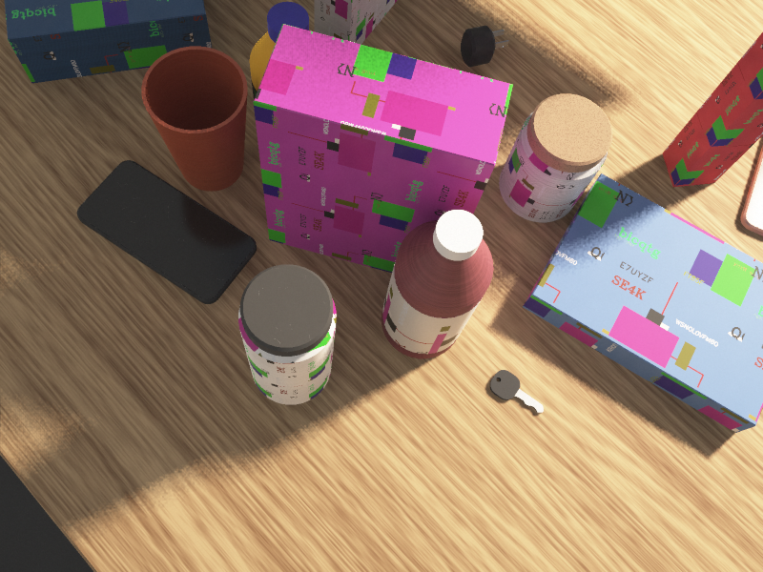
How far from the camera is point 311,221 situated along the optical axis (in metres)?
0.600

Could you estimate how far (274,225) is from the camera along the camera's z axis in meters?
0.625

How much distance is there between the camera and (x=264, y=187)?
566 mm

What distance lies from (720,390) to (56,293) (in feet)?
1.786

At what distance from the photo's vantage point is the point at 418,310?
20.91 inches

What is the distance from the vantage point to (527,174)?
0.625 m

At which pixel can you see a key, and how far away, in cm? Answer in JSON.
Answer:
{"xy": [511, 389], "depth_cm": 62.3}

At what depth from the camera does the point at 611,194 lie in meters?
0.667

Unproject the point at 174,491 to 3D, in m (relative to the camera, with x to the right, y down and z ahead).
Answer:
(-0.157, 0.156, 0.575)

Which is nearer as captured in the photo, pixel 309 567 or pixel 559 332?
pixel 309 567

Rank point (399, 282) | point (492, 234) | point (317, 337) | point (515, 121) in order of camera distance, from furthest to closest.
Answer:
point (515, 121), point (492, 234), point (399, 282), point (317, 337)

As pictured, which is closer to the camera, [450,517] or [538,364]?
[450,517]

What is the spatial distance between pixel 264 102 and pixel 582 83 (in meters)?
0.398

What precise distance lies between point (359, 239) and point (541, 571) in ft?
0.958

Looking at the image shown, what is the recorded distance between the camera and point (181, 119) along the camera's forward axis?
0.644 metres

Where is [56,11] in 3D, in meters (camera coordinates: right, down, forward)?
(-0.277, -0.234, 0.647)

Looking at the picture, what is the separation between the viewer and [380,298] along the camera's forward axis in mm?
646

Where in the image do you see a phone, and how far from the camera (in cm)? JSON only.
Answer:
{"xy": [168, 231], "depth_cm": 64.2}

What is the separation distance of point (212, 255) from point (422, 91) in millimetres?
251
